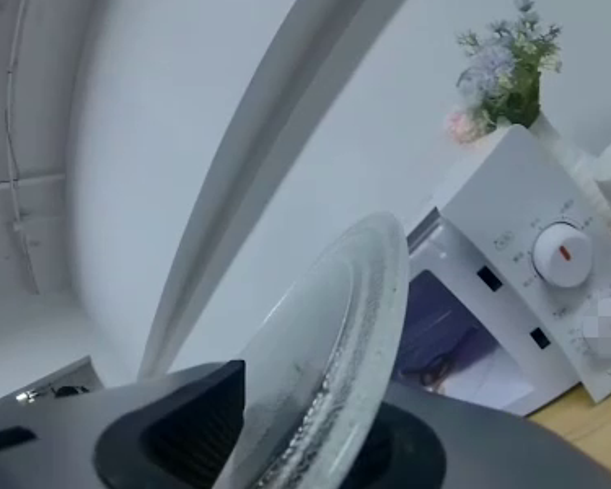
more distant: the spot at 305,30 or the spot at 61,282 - the spot at 61,282
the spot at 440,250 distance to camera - 19.0 cm
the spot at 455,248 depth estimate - 18.5 cm
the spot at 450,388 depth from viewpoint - 28.3 cm
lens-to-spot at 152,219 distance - 91.1 cm
